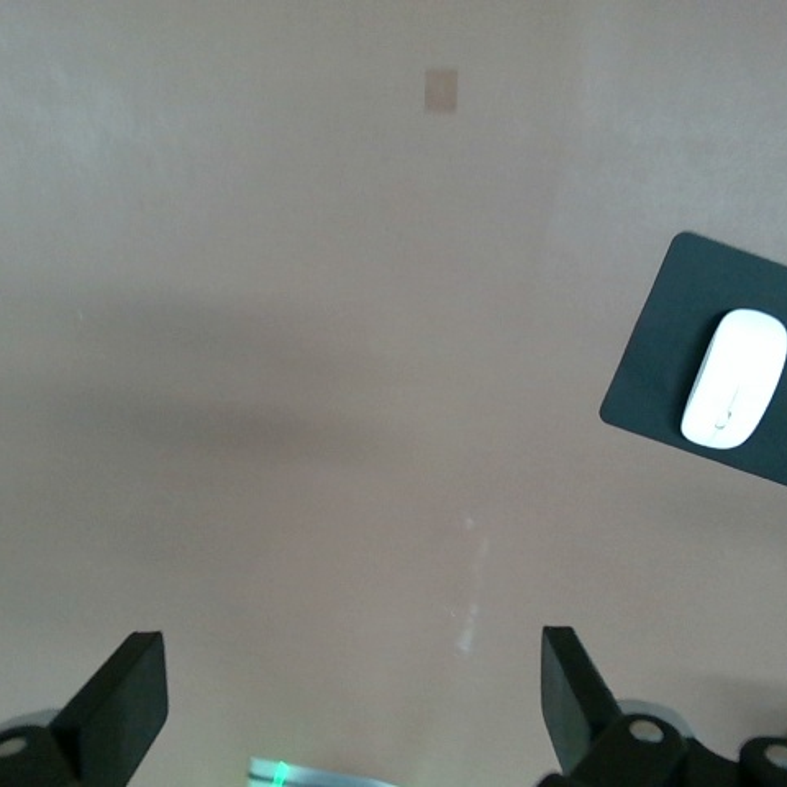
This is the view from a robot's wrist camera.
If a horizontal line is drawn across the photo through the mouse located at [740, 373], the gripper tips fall below it.
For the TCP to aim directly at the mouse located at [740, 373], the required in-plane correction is 26.9cm right and 5.5cm up.
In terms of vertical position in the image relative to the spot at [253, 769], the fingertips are further up.
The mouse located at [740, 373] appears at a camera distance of 47.8cm.
